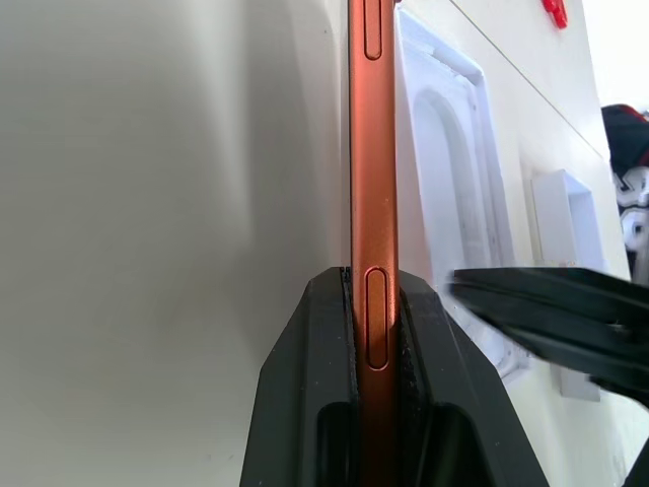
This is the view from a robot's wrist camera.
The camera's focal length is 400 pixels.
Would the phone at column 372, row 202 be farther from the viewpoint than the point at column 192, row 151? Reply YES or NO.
NO
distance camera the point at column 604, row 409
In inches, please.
Depth: 16.2 in.
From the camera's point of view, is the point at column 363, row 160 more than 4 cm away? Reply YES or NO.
YES
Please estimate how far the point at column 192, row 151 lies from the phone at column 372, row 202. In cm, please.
I'd say 6.3 cm.
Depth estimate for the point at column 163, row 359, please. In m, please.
Estimated at 0.099 m.
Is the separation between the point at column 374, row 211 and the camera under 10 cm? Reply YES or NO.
YES
